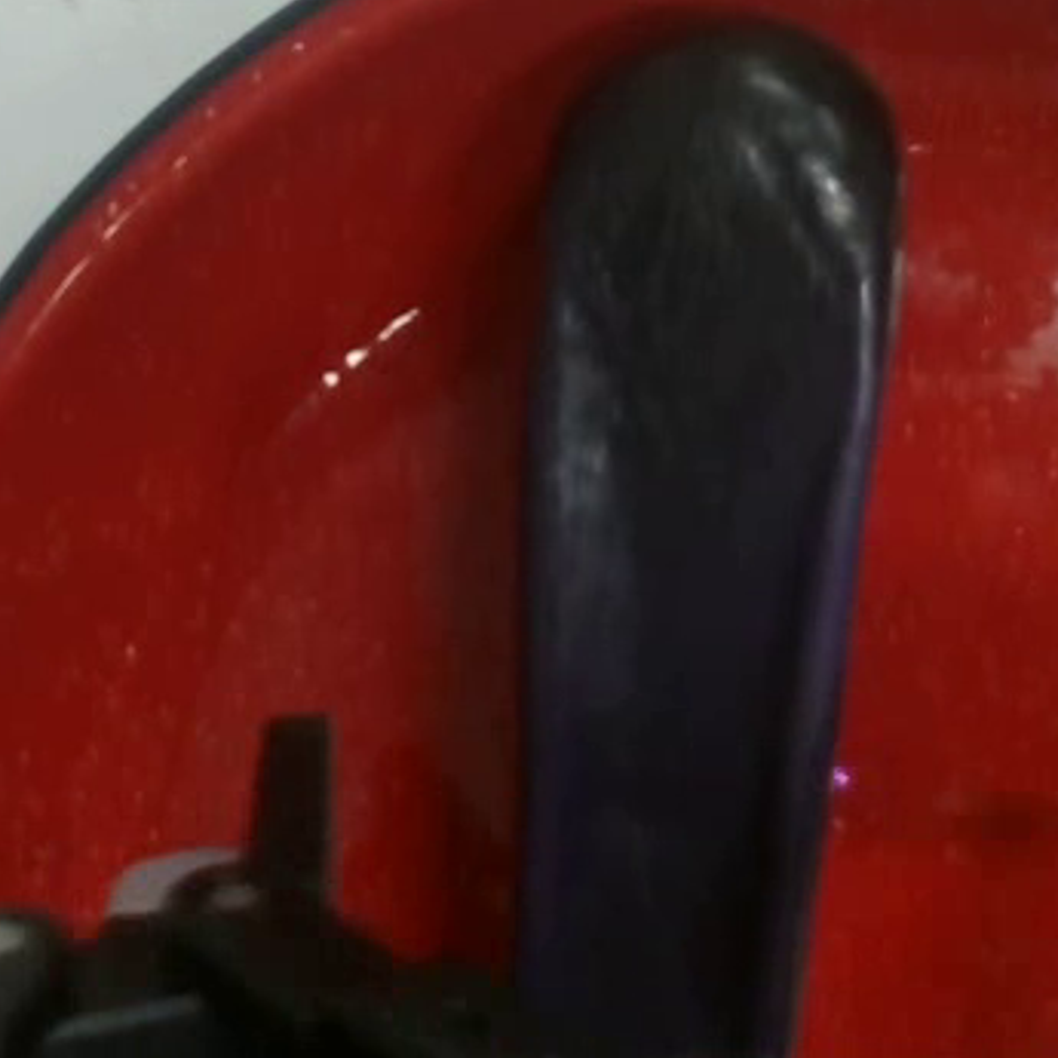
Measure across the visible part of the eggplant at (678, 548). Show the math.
Physical span ≈ 3.4 cm
Endpoints: (522, 536), (856, 562)
Span in pixels = √((856 - 522)² + (562 - 536)²) = 335 px
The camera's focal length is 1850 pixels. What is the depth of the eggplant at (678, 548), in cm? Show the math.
Depth = focal length × physical span / span in pixels = 1850 × 3.4 / 335 = 18.8 cm
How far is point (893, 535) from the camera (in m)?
0.223
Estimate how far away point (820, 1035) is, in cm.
21.7
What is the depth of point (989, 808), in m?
0.218
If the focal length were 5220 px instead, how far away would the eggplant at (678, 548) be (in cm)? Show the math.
Depth = focal length × physical span / span in pixels = 5220 × 3.4 / 335 = 53.0 cm
